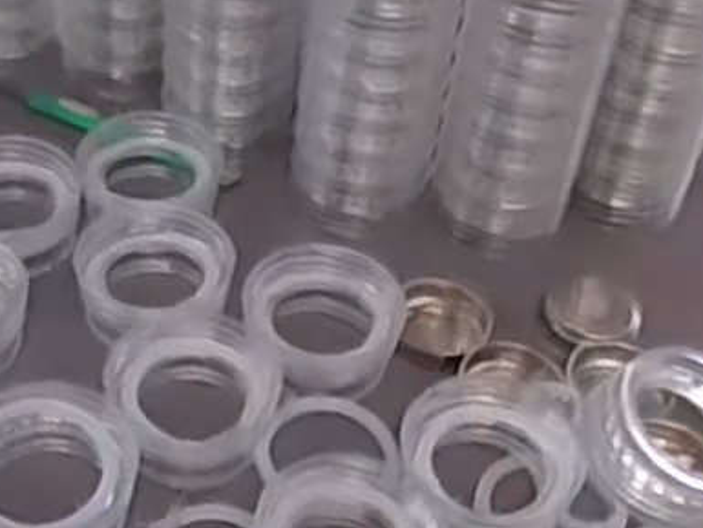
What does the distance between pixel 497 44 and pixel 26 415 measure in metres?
0.26

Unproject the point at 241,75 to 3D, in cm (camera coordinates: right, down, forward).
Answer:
(-5.5, -9.4, 61.9)

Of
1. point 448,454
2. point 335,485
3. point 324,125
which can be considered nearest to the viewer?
point 335,485

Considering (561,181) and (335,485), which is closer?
(335,485)

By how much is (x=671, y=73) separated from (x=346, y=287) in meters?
0.19

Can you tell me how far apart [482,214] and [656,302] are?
0.10 meters

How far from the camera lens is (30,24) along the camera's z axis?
0.67 meters

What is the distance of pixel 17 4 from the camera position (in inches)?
26.10

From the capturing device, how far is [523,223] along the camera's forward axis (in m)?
0.62

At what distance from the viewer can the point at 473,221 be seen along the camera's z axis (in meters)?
0.62

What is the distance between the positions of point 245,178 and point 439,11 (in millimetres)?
141

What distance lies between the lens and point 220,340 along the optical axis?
20.77 inches

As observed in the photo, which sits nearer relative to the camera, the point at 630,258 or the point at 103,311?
the point at 103,311

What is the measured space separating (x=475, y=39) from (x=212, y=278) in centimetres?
16.0

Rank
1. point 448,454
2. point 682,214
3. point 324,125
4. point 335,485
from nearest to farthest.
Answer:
point 335,485 < point 448,454 < point 324,125 < point 682,214

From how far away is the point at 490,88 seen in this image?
0.57 m

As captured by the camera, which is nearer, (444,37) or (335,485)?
(335,485)

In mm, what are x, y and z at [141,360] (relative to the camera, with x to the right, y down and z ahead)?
(-85, 39, 505)

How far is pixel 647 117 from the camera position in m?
0.61

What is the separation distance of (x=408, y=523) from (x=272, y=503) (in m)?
0.05

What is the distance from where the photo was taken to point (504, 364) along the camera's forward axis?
21.49 inches

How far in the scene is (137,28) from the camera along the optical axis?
0.66 meters

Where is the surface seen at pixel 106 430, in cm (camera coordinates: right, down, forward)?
(-9.3, 6.3, 47.0)
